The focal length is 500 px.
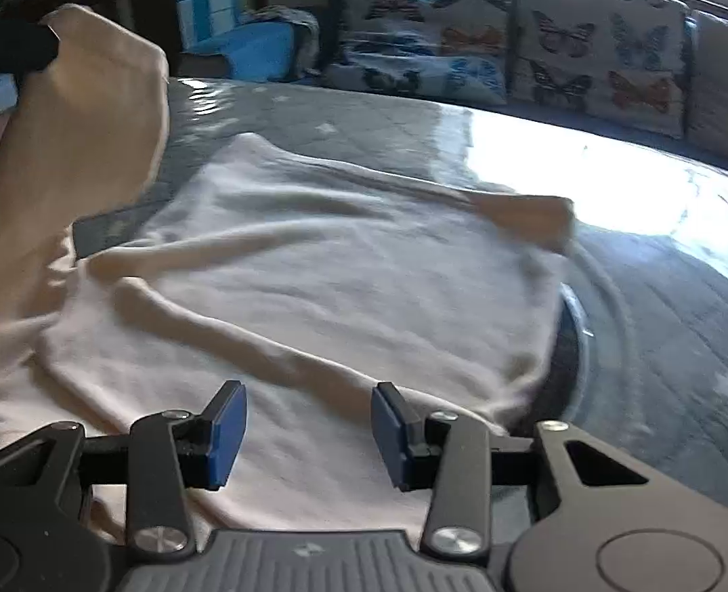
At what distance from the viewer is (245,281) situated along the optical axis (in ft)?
0.994

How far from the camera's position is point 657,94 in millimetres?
1374

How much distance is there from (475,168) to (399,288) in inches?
6.95

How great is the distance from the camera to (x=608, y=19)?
4.398ft

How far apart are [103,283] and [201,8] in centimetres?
343.0

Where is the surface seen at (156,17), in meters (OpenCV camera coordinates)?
(-1.132, -1.561, 2.332)

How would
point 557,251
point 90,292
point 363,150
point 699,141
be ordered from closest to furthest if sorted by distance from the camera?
point 90,292
point 557,251
point 363,150
point 699,141

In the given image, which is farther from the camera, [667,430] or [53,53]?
[667,430]

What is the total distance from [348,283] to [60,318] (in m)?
0.173

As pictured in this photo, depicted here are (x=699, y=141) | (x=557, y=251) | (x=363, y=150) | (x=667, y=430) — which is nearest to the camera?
(x=667, y=430)

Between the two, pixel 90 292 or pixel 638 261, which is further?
pixel 638 261

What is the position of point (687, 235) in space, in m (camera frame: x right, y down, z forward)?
(0.268, -0.045, 0.350)

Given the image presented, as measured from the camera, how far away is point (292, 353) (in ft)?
0.807

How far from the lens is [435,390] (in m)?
0.243

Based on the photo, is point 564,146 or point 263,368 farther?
point 564,146

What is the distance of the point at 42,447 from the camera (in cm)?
7.3

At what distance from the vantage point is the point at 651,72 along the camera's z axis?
1.354m

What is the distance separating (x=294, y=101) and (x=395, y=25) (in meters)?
1.281

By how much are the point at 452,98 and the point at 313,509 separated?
4.959 feet

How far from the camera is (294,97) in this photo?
564 millimetres

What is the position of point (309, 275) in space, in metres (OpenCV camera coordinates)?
(-0.034, -0.013, 0.309)

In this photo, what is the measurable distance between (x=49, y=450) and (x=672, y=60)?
72.81 inches

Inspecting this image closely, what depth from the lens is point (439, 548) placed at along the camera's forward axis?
58 millimetres
